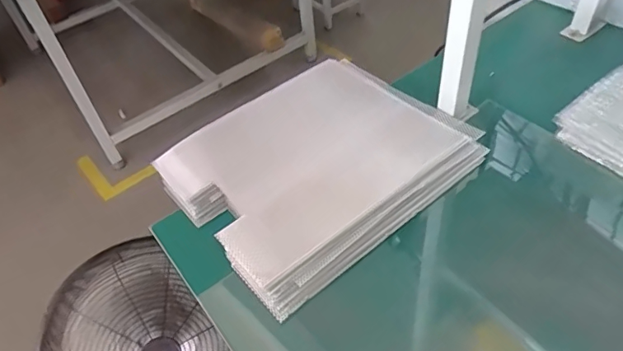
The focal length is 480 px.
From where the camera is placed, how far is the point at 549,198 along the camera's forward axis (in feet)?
3.201

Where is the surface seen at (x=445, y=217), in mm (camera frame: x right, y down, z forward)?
(287, 89, 1032)

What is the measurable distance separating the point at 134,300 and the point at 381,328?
515 millimetres

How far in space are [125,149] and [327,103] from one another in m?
1.222

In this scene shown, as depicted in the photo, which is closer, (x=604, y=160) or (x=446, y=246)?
(x=604, y=160)

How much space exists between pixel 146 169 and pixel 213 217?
3.816 feet

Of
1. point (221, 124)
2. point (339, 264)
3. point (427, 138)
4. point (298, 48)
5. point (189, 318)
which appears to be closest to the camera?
point (339, 264)

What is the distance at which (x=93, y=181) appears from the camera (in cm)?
162.1

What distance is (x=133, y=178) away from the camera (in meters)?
1.684

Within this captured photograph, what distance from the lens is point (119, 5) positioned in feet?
7.267

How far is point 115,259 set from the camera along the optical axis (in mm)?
982

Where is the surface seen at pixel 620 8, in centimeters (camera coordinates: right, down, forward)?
(49.0, -26.4, 76.2)

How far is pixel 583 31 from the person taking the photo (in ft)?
2.595

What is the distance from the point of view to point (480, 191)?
104.1 cm

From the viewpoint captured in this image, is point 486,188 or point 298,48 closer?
point 486,188

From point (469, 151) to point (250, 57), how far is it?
136.9cm

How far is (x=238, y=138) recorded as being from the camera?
0.687 m

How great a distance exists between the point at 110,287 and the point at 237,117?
50.2 cm

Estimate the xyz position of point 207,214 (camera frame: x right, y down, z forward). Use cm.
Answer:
(-13.4, 5.0, 61.9)

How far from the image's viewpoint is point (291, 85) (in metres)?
0.728

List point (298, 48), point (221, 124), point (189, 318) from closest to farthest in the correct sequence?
1. point (221, 124)
2. point (189, 318)
3. point (298, 48)

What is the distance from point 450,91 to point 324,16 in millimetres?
1581

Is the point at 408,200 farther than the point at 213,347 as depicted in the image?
No
